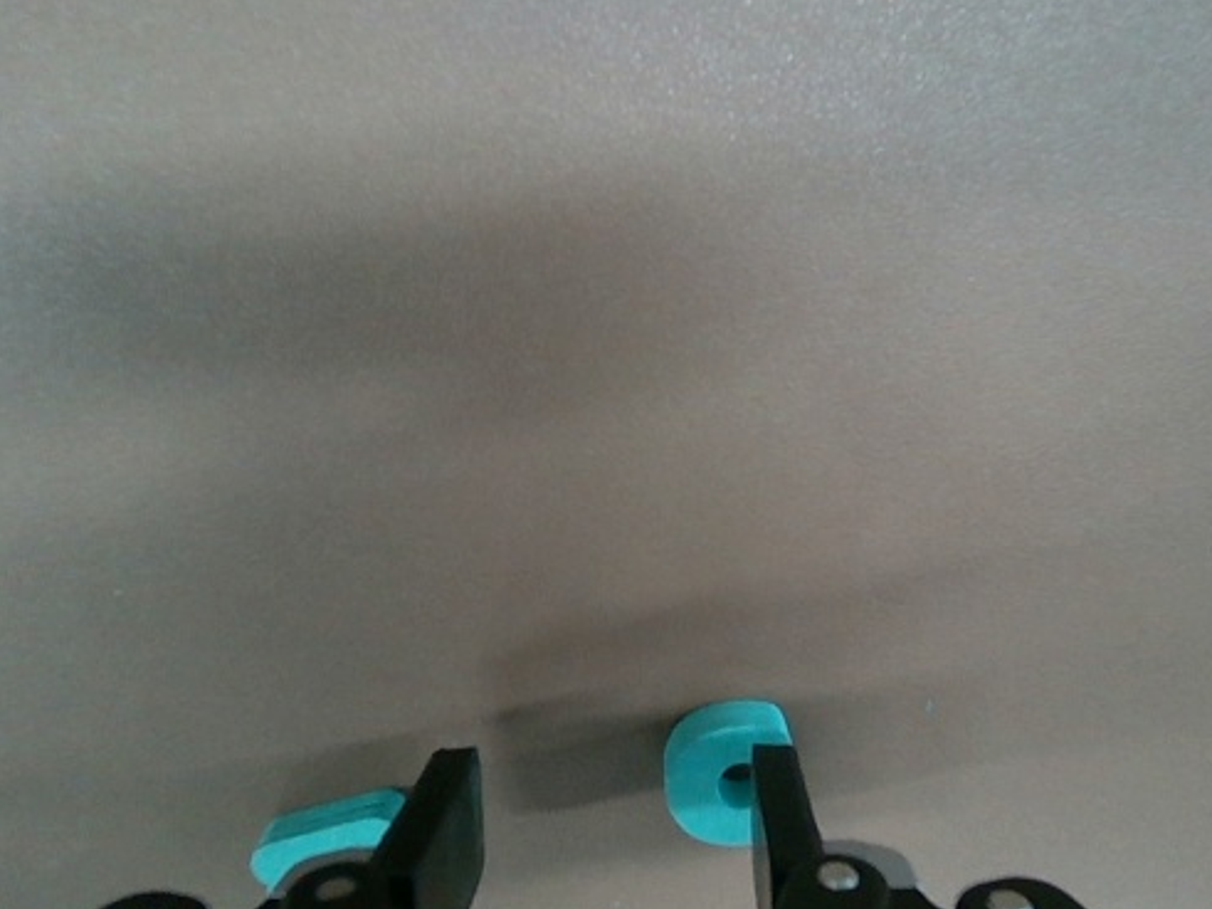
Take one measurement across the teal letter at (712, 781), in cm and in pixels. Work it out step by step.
Physical size ~ 2.5 cm
Edges: (691, 836), (745, 700)
Size in the image = sqrt((745 - 691)**2 + (836 - 700)**2) = 146 px
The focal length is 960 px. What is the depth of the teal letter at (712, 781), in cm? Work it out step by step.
Depth = focal length * physical size / size in the image = 960 * 2.5 / 146 = 16.4 cm
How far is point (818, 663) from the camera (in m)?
0.17
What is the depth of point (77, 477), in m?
0.15
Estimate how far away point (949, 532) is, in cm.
15.9
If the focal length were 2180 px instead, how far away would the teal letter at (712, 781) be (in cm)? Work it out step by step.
Depth = focal length * physical size / size in the image = 2180 * 2.5 / 146 = 37.3 cm
